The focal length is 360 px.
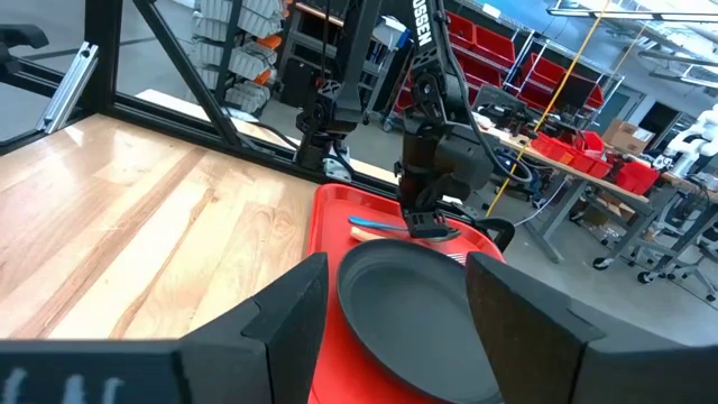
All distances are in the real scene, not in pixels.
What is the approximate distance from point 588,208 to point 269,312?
432.2 centimetres

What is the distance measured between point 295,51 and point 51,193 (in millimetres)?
3160

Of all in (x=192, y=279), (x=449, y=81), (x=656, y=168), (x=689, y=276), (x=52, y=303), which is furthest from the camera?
(x=689, y=276)

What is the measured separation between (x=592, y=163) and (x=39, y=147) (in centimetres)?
277.4

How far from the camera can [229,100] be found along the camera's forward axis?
8.262ft

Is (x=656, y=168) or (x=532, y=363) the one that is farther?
(x=656, y=168)

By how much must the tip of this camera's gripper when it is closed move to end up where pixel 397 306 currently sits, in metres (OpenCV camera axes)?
(0.035, 0.106, 0.325)

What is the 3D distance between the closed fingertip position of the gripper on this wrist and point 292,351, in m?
0.047

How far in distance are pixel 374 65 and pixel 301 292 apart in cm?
378.0

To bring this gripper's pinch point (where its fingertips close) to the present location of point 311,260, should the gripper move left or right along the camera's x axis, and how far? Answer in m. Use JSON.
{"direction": "left", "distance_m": 0.024}

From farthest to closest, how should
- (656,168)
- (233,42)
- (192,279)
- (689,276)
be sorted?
(689,276) → (656,168) → (233,42) → (192,279)

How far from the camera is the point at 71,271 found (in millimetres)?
318

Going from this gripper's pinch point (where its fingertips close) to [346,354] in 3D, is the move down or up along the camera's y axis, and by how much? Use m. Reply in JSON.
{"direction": "down", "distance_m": 0.129}

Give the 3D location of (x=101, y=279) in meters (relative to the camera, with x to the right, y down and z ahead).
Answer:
(-0.232, 0.069, 0.322)

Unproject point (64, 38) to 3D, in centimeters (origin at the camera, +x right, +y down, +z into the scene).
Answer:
(-223.8, -124.4, 271.5)

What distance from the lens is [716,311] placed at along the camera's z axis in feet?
10.258

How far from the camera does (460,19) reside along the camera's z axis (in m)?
3.352

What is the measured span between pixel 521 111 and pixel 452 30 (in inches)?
53.95

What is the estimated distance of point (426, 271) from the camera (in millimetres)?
508

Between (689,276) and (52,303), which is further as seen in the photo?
(689,276)

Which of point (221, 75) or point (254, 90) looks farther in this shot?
point (254, 90)

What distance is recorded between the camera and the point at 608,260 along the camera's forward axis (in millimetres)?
2924

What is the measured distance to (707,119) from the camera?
2.415 m

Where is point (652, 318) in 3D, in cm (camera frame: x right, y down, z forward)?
(206.2, 81.2, 252.5)

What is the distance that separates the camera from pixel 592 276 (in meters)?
2.767

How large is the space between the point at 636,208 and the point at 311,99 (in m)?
3.012

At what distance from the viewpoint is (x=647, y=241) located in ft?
9.943
